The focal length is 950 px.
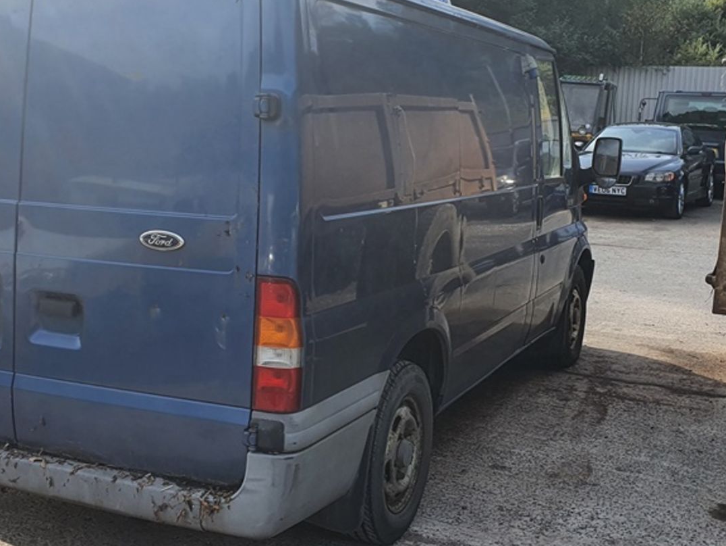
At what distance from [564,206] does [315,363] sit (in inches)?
135

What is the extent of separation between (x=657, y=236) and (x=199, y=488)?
1191 centimetres

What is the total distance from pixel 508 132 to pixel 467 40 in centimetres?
66

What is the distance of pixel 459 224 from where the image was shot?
4289mm

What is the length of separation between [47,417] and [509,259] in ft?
8.63

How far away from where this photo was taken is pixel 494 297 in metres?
4.87

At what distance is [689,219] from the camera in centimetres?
1640

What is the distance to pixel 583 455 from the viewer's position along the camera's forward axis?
511 cm

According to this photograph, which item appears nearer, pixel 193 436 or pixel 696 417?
pixel 193 436

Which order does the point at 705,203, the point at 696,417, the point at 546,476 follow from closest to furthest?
1. the point at 546,476
2. the point at 696,417
3. the point at 705,203

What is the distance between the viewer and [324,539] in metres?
3.95

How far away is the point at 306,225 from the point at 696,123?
19.1 metres

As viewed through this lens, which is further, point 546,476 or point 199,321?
point 546,476

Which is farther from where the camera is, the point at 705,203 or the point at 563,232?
the point at 705,203

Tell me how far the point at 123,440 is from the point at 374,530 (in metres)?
1.09

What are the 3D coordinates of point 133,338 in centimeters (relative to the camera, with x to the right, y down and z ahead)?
(-77, 22, 316)

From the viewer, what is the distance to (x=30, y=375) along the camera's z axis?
3.29 meters

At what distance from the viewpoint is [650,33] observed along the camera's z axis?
28.8 meters

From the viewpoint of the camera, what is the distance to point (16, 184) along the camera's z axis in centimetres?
325

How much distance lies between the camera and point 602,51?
27318 mm

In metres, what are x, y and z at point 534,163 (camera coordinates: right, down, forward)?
(0.97, -0.62, 5.46)

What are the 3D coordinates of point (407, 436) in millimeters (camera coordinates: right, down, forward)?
(178, 669, 3989)

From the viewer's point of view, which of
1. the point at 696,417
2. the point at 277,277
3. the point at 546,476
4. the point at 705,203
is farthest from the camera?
the point at 705,203
